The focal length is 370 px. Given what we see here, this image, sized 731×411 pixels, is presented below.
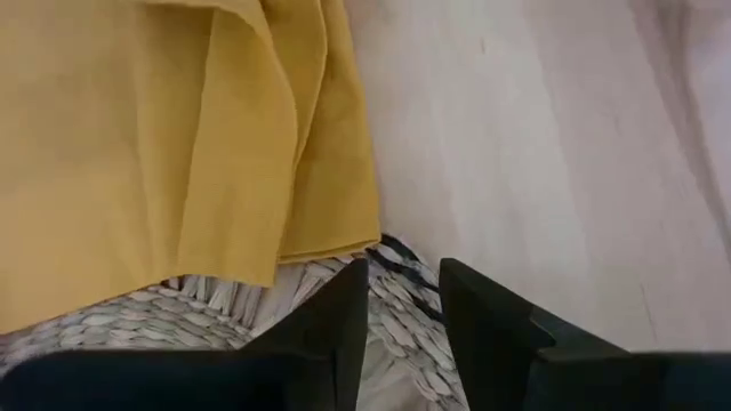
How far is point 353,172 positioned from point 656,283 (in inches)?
4.48

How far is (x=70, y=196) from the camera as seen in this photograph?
0.522 ft

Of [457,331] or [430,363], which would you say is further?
[430,363]

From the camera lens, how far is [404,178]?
0.145 meters

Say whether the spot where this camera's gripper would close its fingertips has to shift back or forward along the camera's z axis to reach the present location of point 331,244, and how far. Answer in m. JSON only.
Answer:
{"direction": "forward", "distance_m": 0.031}

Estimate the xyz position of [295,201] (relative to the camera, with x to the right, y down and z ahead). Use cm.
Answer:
(-2.7, -0.3, 14.4)

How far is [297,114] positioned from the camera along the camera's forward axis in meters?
0.143

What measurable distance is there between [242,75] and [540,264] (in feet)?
0.439

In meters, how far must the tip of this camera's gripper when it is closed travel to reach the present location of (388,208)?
0.039

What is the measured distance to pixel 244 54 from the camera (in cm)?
14.6

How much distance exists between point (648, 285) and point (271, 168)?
14.1cm

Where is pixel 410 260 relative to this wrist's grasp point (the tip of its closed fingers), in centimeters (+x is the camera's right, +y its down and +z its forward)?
(0.6, 0.1, 2.9)

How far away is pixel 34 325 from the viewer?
0.158 m

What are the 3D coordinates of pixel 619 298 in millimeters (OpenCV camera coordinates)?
(89, 32, 129)

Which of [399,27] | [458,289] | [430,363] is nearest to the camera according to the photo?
[458,289]

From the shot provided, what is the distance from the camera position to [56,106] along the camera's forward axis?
0.165m

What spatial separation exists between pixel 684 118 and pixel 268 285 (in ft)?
0.532

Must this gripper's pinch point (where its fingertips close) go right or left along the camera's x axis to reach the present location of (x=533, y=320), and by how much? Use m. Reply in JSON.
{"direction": "right", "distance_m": 0.020}

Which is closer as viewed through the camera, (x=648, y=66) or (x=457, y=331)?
(x=457, y=331)

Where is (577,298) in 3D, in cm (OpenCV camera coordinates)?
(7.5, 3.2, 13.1)

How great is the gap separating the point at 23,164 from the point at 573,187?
0.230m

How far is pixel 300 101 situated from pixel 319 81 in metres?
0.010

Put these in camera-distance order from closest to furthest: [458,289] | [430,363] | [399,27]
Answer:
[458,289] < [430,363] < [399,27]

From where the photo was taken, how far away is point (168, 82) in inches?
6.19

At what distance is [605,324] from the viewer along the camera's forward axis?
0.128m

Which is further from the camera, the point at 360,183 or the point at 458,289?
the point at 360,183

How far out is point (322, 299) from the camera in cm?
7.6
